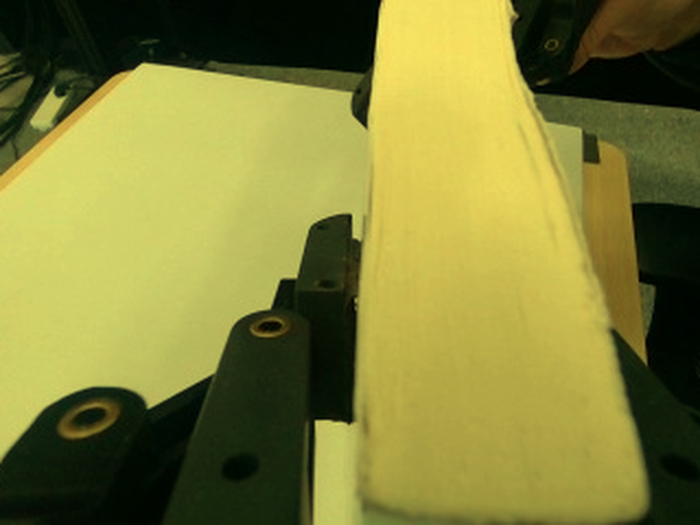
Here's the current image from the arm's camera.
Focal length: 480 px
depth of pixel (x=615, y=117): 1.59 m
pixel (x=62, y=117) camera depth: 1.65 m
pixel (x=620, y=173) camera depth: 0.46 m
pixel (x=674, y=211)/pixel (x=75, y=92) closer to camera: pixel (x=674, y=211)
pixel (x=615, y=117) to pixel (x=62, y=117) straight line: 1.89 m
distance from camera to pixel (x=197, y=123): 0.49 m
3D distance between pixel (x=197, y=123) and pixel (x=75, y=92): 1.58 m
